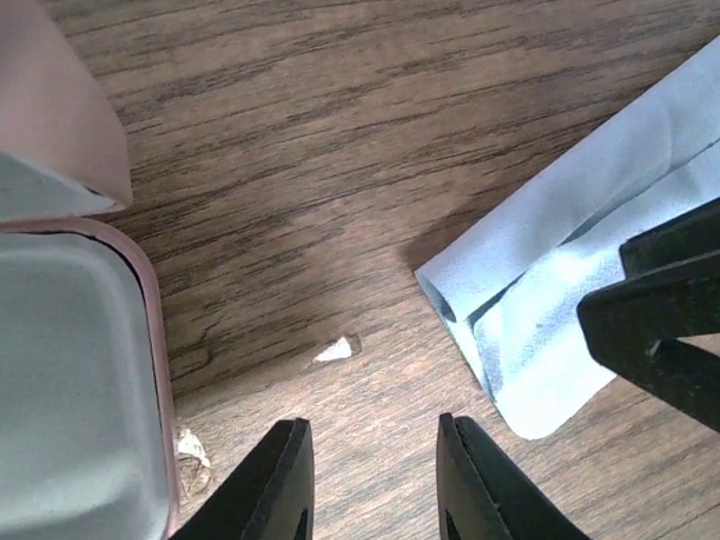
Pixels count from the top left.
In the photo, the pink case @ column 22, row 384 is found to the left of the gripper.
